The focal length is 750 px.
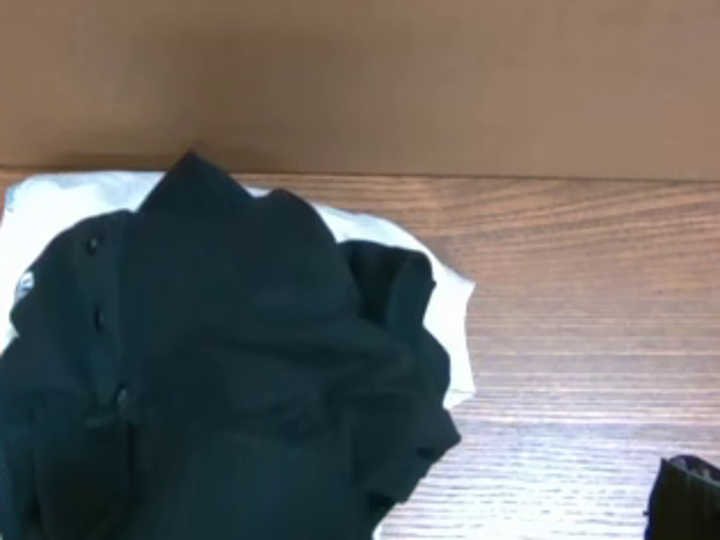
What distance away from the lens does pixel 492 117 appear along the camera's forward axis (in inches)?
16.92

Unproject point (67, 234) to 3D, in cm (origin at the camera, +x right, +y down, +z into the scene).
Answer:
(-14.7, -1.8, 36.1)

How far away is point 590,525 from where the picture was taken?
44.3cm

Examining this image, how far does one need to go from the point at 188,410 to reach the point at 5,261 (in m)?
0.14

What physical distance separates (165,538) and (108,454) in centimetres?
4.5

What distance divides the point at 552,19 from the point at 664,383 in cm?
24.8

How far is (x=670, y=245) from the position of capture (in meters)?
0.51

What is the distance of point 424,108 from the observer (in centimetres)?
42.0

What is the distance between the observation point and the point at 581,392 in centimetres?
47.0

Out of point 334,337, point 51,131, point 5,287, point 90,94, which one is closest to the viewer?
point 334,337

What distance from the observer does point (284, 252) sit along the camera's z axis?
1.165ft

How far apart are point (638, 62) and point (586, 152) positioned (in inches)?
4.18

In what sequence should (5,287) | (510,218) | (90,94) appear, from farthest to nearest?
1. (510,218)
2. (90,94)
3. (5,287)

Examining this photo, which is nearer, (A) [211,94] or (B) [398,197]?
(A) [211,94]

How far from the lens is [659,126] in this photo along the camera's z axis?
0.44m

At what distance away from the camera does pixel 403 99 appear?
1.337 feet

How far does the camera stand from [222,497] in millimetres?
304

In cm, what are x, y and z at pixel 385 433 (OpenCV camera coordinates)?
(1.0, 7.3, 34.1)

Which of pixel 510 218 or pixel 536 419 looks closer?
pixel 536 419

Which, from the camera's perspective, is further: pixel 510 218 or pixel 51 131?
pixel 510 218

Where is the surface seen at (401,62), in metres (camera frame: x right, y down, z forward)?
(0.020, -0.105, 0.373)

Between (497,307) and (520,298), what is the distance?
0.054 ft

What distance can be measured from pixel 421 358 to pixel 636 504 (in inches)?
6.58
